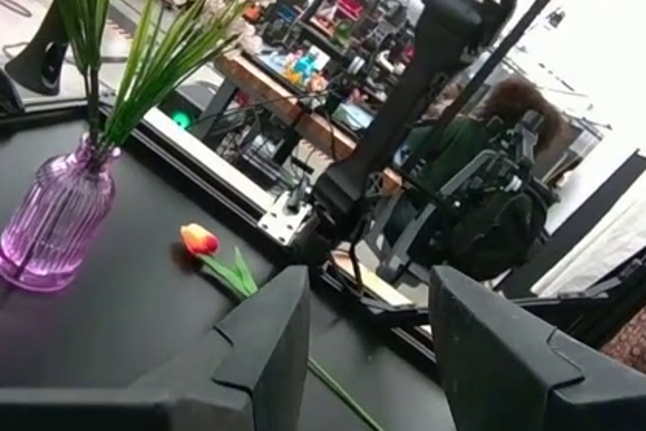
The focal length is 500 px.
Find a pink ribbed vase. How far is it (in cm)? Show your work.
Location: (53, 226)
Edge pixels: (20, 288), (94, 150)
Span in pixels = √((94 - 20)² + (288 - 150)²) = 157 px
True span ≈ 12.4 cm
Depth = focal length × true span / span in pixels = 500 × 12.4 / 157 = 39.5 cm
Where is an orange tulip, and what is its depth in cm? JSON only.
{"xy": [200, 241], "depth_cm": 56.3}
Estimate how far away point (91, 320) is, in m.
0.404
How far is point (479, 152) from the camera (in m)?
2.020
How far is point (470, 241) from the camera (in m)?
2.013
